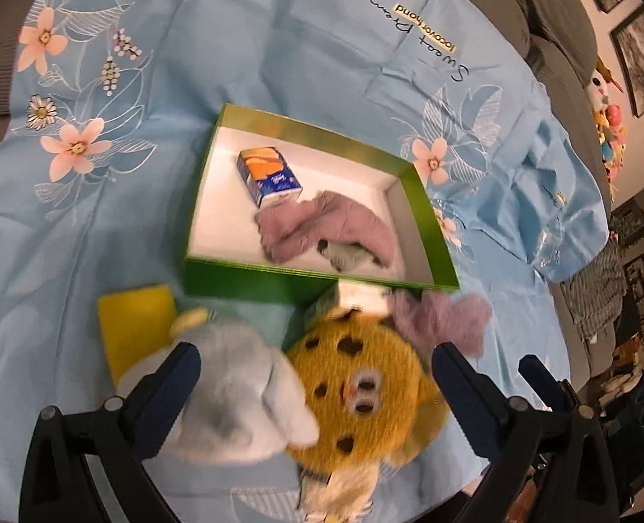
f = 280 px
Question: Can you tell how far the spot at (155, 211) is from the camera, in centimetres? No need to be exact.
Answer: approx. 24 centimeters

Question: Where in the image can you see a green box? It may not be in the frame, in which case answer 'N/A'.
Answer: (246, 280)

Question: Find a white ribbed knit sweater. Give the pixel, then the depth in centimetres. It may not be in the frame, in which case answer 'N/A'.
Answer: N/A

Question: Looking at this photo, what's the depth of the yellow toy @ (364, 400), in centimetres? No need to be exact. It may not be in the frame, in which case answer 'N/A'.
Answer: approx. 17 centimeters

